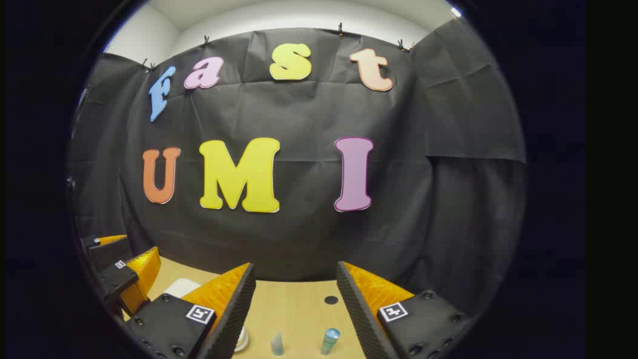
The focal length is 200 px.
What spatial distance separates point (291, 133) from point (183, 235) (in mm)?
715

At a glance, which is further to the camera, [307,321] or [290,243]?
[290,243]

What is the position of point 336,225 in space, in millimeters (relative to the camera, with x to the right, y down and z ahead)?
(75, 214, 799)

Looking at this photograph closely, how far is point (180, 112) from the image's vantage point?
709mm

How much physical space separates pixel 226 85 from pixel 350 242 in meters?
0.95

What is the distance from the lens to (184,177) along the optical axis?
28.42 inches

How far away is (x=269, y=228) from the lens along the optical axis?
0.77 m

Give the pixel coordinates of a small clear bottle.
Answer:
[277, 344]

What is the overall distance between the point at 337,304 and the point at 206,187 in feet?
2.54

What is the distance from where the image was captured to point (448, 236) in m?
0.81

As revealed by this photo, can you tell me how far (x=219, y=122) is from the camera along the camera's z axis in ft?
2.37

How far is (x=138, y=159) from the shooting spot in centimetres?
68.1

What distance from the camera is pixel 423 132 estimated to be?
2.822ft

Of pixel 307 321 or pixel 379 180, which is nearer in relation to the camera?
pixel 307 321

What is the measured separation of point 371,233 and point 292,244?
353mm

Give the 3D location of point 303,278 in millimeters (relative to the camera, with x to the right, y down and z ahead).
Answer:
(-58, 511, 799)

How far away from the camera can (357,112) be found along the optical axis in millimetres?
784
